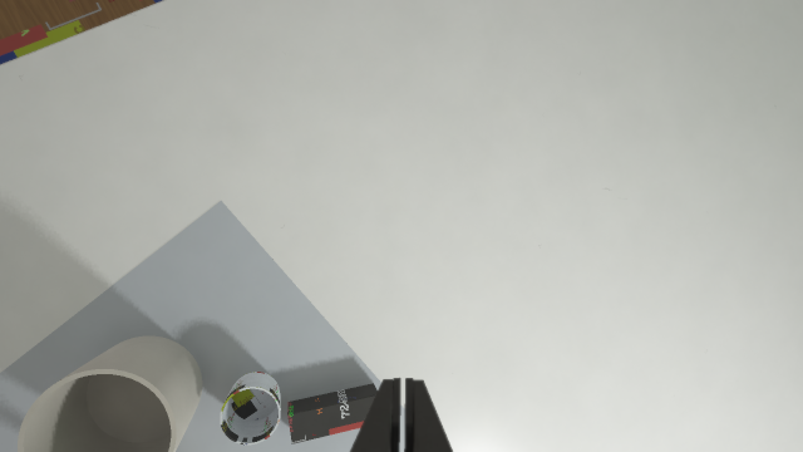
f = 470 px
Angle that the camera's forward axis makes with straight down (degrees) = 13
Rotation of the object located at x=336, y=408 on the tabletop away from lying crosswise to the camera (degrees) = 8
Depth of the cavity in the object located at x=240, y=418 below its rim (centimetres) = 4
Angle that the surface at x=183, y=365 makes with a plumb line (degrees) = 1
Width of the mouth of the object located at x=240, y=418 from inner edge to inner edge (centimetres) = 4
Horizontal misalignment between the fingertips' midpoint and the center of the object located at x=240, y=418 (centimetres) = 12
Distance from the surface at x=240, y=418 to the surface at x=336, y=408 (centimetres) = 8
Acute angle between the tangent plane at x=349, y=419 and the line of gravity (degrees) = 90
